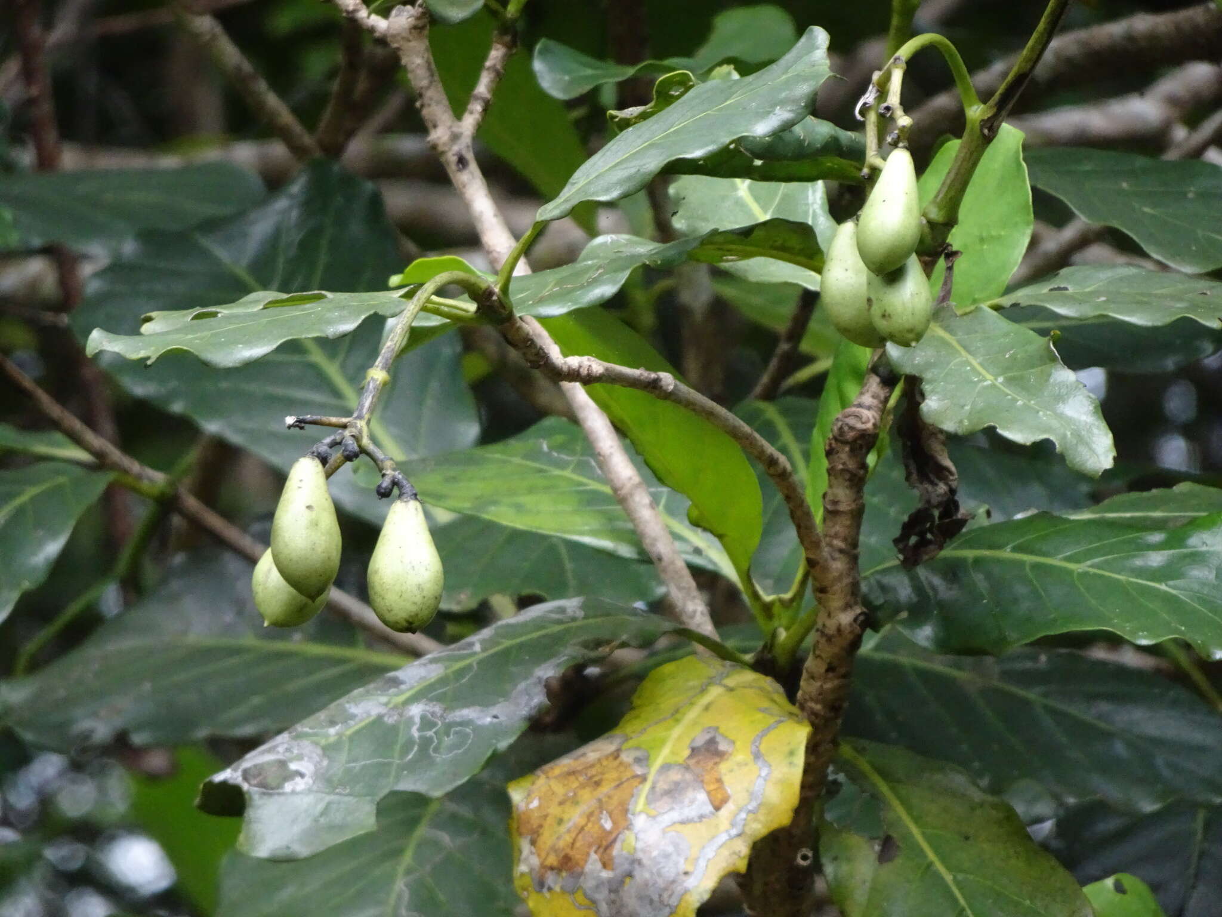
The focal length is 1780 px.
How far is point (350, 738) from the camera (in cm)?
53.2
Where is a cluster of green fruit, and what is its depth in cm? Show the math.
Position in the image: (880, 265)
Endpoints: (870, 346), (895, 150)
Span in pixels = √((895 - 870)² + (346 - 150)²) = 198 px
True span ≈ 5.0 cm
Depth = focal length · true span / span in pixels = 1780 · 5.0 / 198 = 44.9 cm
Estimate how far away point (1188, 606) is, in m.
0.520
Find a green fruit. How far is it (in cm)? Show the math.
Position in the image: (306, 531)
Endpoints: (304, 457), (309, 598)
Span in pixels = √((309 - 304)² + (598 - 457)²) = 141 px
True span ≈ 3.3 cm
Depth = focal length · true span / span in pixels = 1780 · 3.3 / 141 = 41.7 cm
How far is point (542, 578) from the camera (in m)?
0.722
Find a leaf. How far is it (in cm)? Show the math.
Position in the image: (412, 728)
Endpoints: (210, 812), (635, 610)
Span in pixels = √((635 - 210)² + (812 - 610)²) = 471 px
True span ≈ 14.1 cm
Depth = focal length · true span / span in pixels = 1780 · 14.1 / 471 = 53.3 cm
